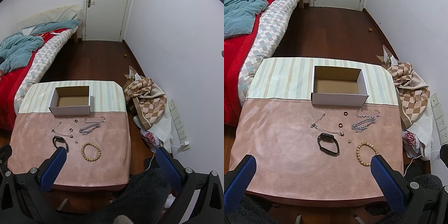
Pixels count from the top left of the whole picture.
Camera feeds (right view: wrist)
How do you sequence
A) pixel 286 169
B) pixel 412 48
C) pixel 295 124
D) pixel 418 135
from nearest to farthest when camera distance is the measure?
pixel 286 169, pixel 295 124, pixel 418 135, pixel 412 48

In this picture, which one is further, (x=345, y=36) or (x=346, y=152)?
(x=345, y=36)

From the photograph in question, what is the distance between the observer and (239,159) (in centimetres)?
33.1

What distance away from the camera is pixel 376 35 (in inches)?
62.60

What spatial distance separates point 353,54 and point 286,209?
1.407 metres

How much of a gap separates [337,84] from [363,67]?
160 mm

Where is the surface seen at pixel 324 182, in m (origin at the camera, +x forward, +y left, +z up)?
(0.354, 0.027, -0.196)

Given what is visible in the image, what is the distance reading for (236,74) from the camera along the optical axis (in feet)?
1.394

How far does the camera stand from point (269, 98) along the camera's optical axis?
44.6 cm

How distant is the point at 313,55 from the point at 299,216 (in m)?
1.267

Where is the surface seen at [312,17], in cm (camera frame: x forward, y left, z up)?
(163.0, 28.0, 135.4)

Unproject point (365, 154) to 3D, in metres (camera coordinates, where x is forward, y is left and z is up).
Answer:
(0.412, -0.093, -0.129)

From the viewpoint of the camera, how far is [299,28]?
1.434 meters

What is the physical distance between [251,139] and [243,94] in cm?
20.8

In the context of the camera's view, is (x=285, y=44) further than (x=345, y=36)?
No

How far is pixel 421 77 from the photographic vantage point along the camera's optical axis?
963 millimetres

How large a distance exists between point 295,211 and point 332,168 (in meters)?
0.524

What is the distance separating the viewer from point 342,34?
4.832ft

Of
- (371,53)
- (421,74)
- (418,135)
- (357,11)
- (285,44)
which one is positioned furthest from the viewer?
(357,11)

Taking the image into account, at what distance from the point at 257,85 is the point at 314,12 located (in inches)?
74.14

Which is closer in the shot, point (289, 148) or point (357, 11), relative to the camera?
point (289, 148)

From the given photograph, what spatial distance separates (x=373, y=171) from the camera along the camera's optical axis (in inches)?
4.25

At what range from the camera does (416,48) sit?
3.189 feet
